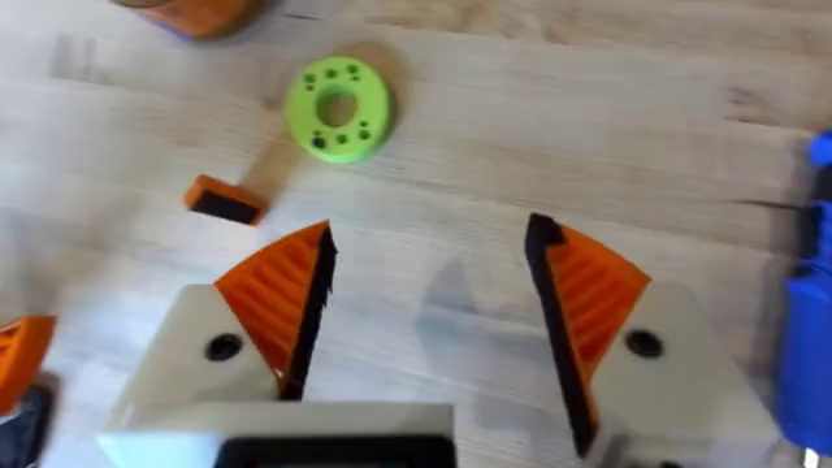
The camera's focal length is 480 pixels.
The green round disc: how wide in centimetres?
Approximately 9 centimeters.
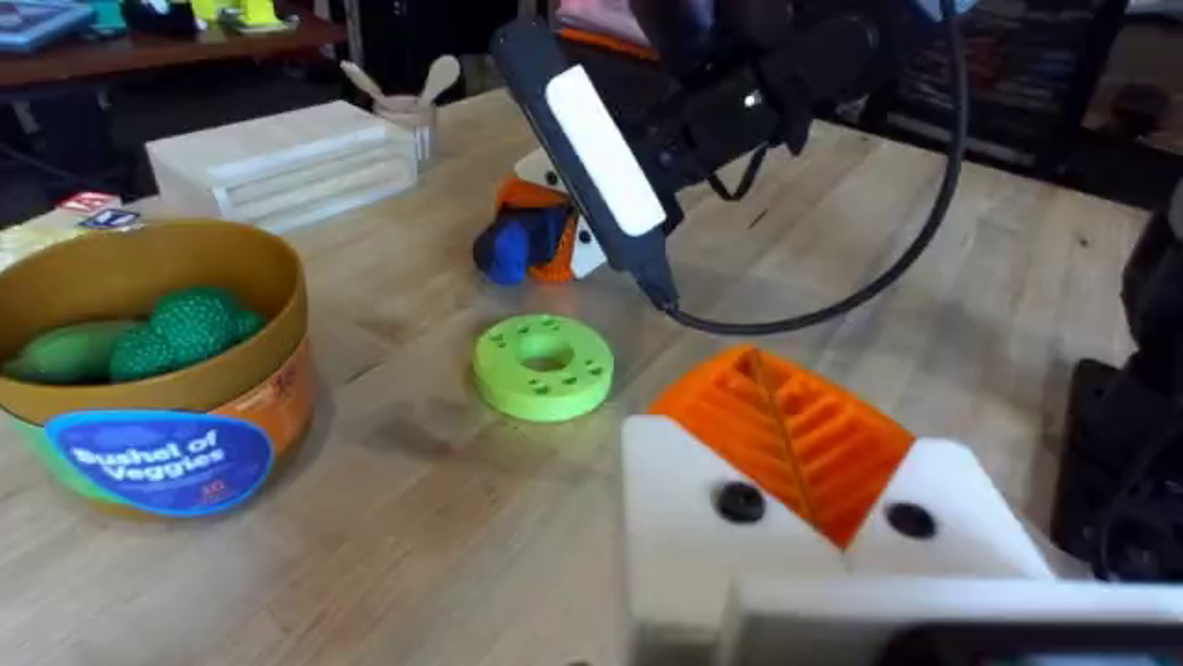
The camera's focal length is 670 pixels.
The green disc at column 540, row 357: how wide in centimetres?
Approximately 8 centimeters.
